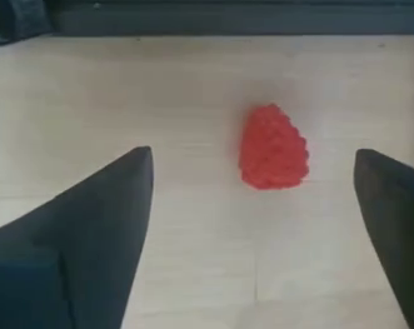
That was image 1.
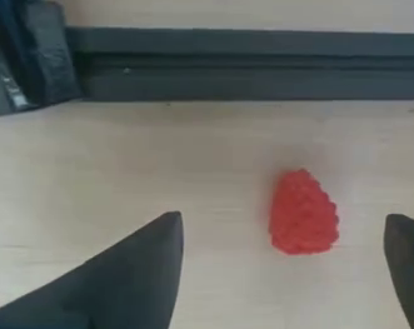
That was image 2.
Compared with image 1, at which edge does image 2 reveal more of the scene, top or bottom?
top
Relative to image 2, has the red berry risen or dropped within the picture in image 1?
risen
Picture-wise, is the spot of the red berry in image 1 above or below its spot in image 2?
above
